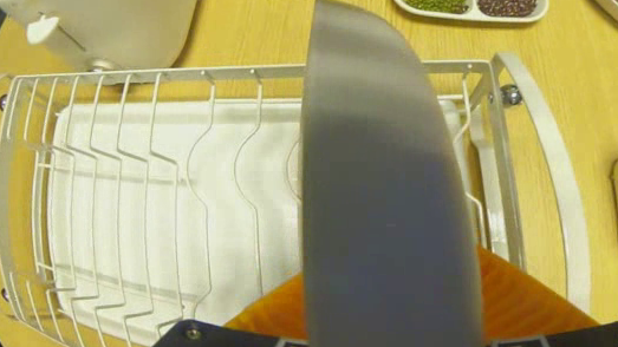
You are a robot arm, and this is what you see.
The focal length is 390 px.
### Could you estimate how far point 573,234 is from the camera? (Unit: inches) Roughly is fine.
5 inches

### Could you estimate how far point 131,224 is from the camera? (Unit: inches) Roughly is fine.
12 inches

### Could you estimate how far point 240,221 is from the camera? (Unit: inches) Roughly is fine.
11 inches

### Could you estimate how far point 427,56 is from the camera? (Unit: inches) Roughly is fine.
12 inches

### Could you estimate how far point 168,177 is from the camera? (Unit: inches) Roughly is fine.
12 inches

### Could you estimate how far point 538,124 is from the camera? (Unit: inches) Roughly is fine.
6 inches

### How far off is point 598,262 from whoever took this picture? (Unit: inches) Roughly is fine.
10 inches

